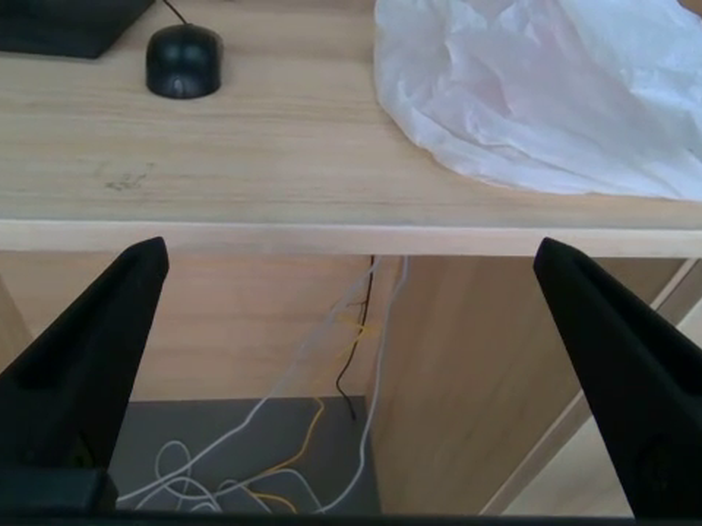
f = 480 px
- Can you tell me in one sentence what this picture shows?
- A light wooden desk holds a computer mouse and a crumpled plastic bag, with loose cables hanging and tangled on the floor beneath it and two dark gripper fingers reaching in from the sides.
- Is the distance from the camera to the spot at pixel <165, 463> smaller than the distance from the camera to the spot at pixel <445, 325>?
- No.
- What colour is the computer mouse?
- The computer mouse is black.
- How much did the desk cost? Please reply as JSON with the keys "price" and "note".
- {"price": null, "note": "The photo can't show what the desk cost, so I can't tell."}
- Camera distance of the bag at <571, 88> (inches)?
- 10 in.
